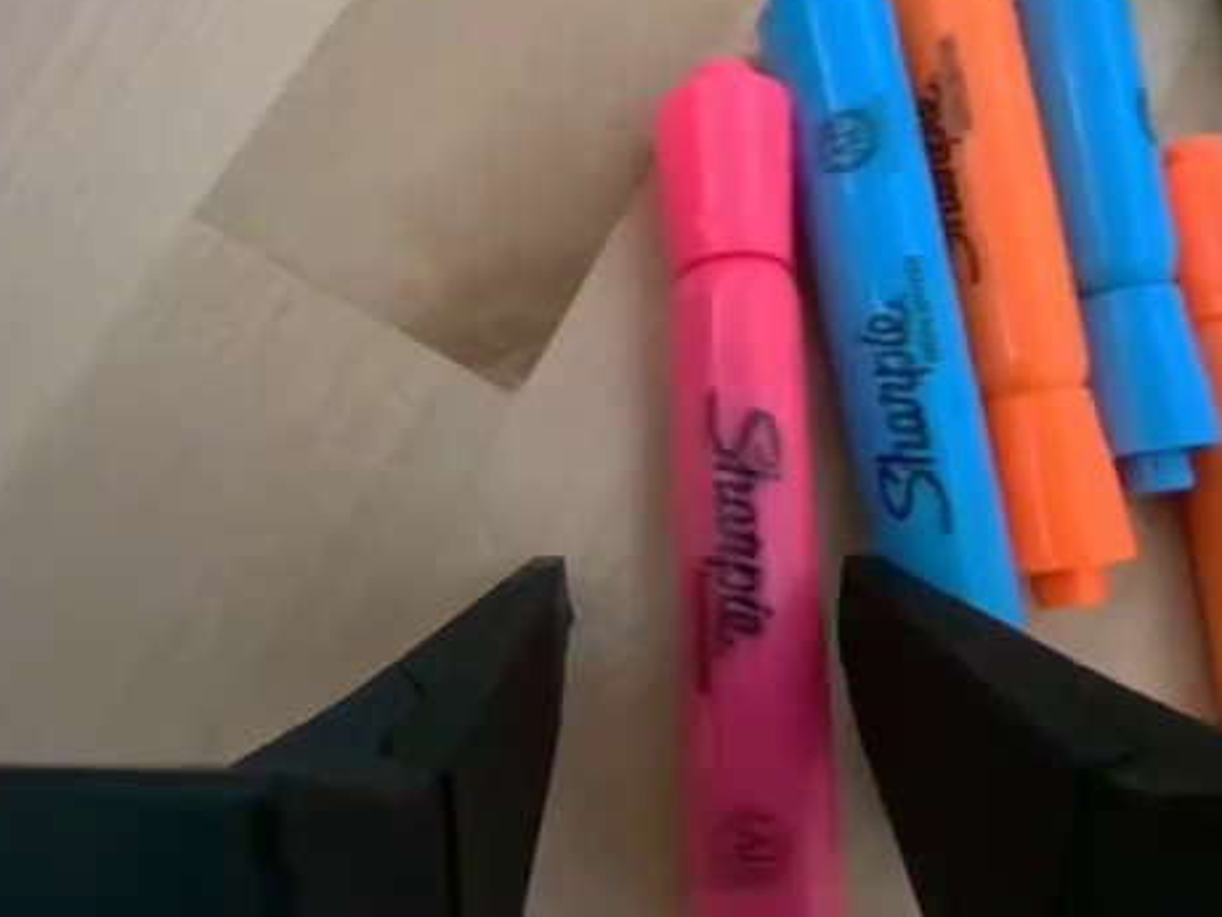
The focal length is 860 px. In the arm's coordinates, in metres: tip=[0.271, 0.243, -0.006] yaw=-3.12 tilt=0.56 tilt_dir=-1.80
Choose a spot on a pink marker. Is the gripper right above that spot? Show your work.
Pink marker: at (745, 516)
Going straight down, the gripper lands at: (694, 589)
Error right in the picture ≈ 0.003 m
Error up in the picture ≈ 0.008 m
Picture right, in the arm's axes = (cos(yaw), sin(yaw)) = (cos(-3.12), sin(-3.12)) = (-1.000, -0.022)
Picture up, in the arm's axes = (-sin(yaw), cos(yaw)) = (0.022, -1.000)
Move = error right * picture right + error up * picture up = 0.003 * (-1.000, -0.022) + 0.008 * (0.022, -1.000) = (-0.003, -0.008) m
New position = tip + move = (0.271, 0.243) + (-0.003, -0.008) = (0.268, 0.235) m
Distance to move = sqrt((-0.003)^2 + (-0.008)^2) = 0.009 m
Lined up (within 0.02 m)? 0.009 < 0.02, so yes
